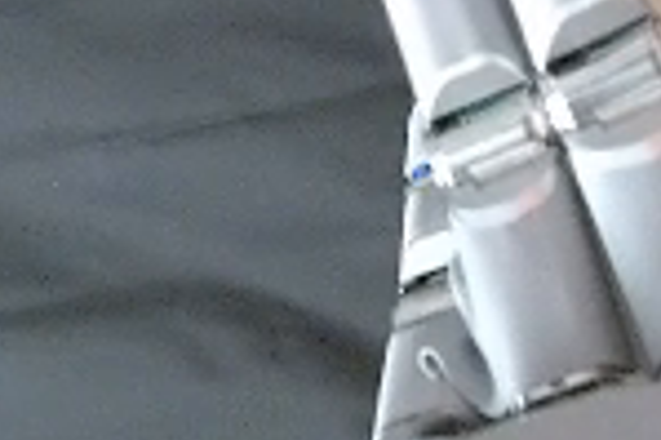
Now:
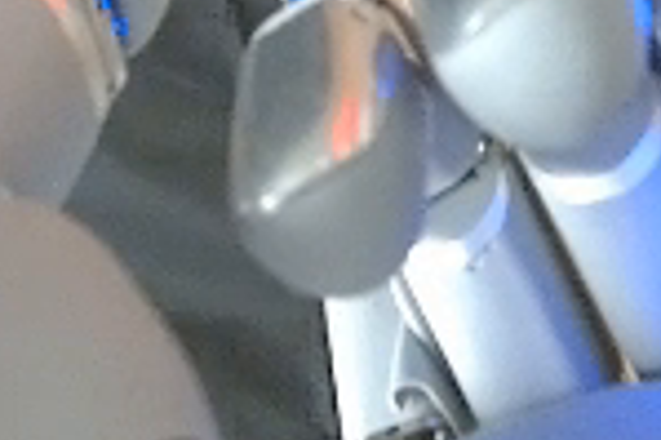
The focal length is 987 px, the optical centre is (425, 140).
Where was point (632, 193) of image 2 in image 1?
moved
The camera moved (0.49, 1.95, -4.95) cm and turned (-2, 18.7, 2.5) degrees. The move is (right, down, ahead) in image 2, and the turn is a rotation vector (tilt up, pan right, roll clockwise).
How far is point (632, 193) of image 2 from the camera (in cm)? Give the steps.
In image 1: it moved, so can't triangulate
Depth ≈ 9.0 cm
